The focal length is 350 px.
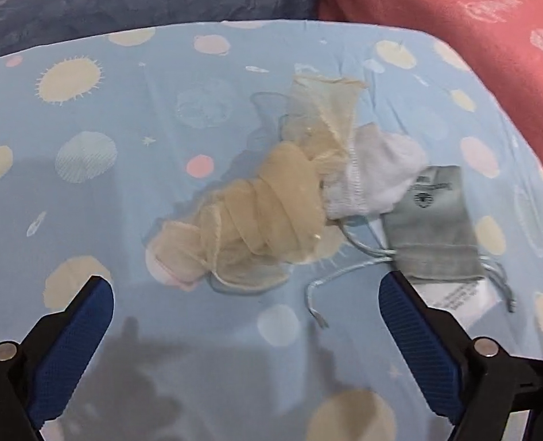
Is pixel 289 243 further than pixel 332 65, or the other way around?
pixel 332 65

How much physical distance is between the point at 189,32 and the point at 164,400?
0.318 meters

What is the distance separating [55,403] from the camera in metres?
0.067

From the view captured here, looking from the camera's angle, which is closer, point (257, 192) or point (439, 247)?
point (257, 192)

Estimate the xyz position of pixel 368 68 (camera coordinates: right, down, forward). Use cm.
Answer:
(10.0, -14.8, 32.0)

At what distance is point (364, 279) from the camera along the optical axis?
21.5cm

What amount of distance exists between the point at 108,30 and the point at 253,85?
243 millimetres

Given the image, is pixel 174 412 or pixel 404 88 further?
pixel 404 88

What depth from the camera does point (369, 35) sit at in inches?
14.08

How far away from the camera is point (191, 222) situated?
0.703 ft

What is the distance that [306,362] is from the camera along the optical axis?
187 millimetres

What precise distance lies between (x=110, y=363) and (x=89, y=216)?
3.73 inches

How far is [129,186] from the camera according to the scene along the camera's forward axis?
0.723 feet

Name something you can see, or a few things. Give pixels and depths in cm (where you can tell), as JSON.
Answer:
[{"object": "grey drawstring pouch", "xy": [438, 228], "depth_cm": 22.8}, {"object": "white cloth wad", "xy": [380, 170], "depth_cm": 20.5}, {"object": "light blue dotted sheet", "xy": [13, 262], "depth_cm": 18.1}, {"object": "grey-blue pillow", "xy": [105, 4], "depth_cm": 35.2}, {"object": "crumpled beige mesh bag", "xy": [260, 216]}]

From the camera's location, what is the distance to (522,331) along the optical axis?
0.692 ft

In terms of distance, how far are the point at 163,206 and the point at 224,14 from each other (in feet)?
1.357

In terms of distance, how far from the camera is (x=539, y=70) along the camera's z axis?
33.9 cm

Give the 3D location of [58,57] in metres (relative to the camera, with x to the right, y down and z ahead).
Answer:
(-0.206, -0.154, 0.271)
